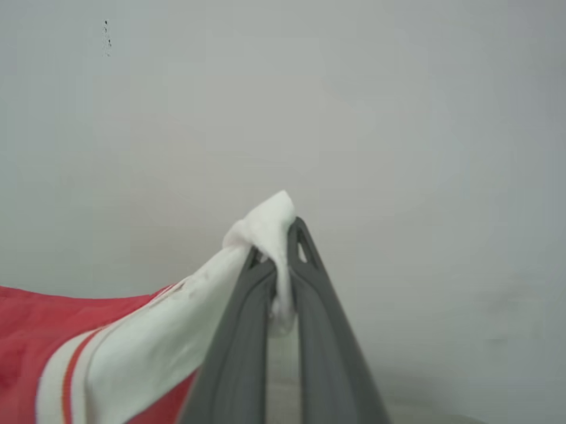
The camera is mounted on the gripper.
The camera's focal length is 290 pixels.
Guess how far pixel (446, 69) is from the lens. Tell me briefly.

About 37.6 cm from the camera.

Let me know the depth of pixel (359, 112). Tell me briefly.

41.3 cm.

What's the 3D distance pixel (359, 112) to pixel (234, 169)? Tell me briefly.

About 21.3 cm, straight-line.

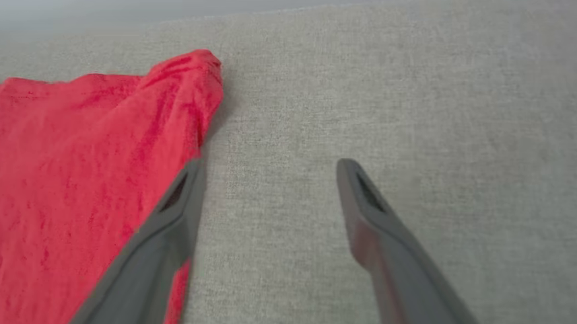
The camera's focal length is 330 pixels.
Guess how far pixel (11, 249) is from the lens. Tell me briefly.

About 19.7 cm from the camera.

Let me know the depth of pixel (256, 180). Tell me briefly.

19.9 cm.

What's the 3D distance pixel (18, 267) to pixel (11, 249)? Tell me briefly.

About 1.6 cm, straight-line.

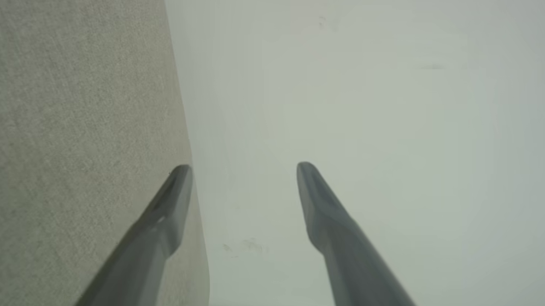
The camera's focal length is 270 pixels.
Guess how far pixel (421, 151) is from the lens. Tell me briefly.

About 71.7 cm from the camera.

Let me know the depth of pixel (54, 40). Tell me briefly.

14.8 cm.

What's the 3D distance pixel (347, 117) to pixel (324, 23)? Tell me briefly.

About 22.4 cm, straight-line.

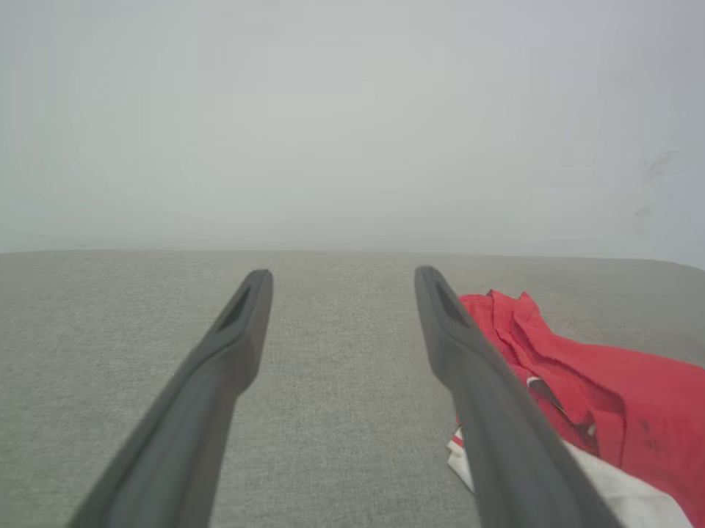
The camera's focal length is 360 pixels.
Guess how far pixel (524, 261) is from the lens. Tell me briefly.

About 49.3 cm from the camera.

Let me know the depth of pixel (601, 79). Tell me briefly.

56.4 cm.

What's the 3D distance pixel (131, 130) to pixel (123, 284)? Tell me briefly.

About 27.8 cm, straight-line.

